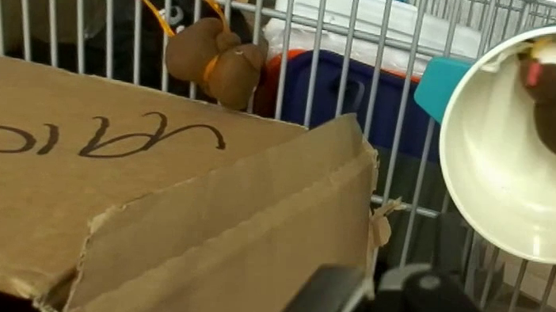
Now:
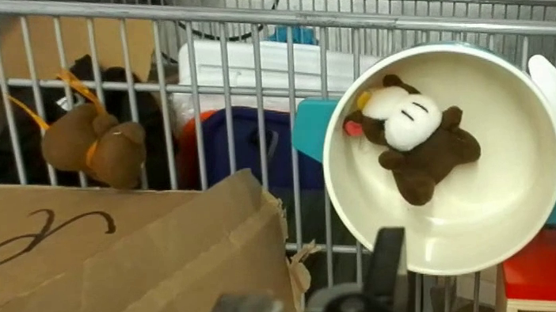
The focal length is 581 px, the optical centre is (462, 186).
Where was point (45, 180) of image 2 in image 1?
[156, 85]
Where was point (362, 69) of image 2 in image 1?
[454, 37]
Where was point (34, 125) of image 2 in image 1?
[153, 29]
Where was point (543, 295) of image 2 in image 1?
out of view
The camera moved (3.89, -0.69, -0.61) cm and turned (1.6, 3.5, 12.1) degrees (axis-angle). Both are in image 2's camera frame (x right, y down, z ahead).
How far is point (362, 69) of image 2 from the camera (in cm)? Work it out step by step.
Match in image 1: (454, 37)
Lens distortion: small
Without the rotation = (454, 37) rotated by (-1.6, -3.5, -12.1) degrees = (390, 62)
Disparity in x = 390 − 362 = 28 px
Pixels from centre = 390 − 462 = -72 px
Depth = (focal length × move right − pixels from centre × move ahead) ÷ disparity = (581 × 3.89 − (-72) × (-0.61)) ÷ 28 = (2260.09 − 43.92) ÷ 28 = 2216.17 ÷ 28 = 79.1 cm
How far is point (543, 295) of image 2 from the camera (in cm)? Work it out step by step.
Match in image 1: out of view, so can't triangulate
Estimated depth ≈ 29.2 cm
